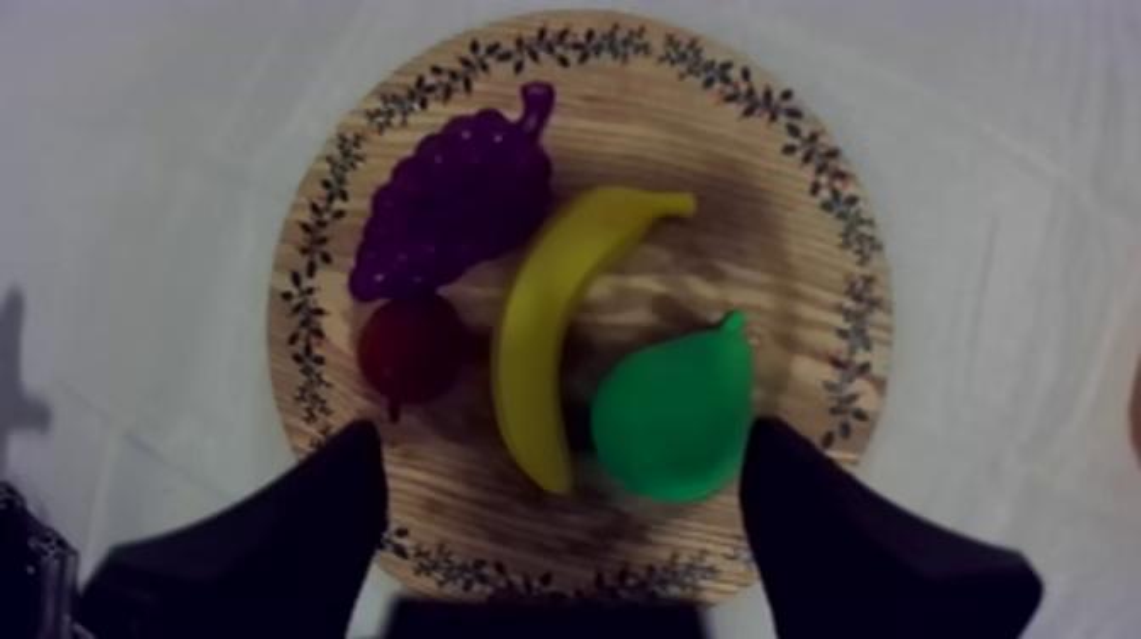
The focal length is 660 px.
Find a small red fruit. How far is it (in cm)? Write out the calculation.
Pixel: (410, 349)
Edges: (385, 303), (440, 395)
Apparent size = √((440 − 385)² + (395 − 303)²) = 107 px
True size ≈ 4.8 cm
Depth = focal length × true size / apparent size = 660 × 4.8 / 107 = 29.6 cm
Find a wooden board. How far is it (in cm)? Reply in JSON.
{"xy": [800, 186], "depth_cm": 29.5}
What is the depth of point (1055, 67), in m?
0.301
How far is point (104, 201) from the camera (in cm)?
33.0
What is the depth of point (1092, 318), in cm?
29.4
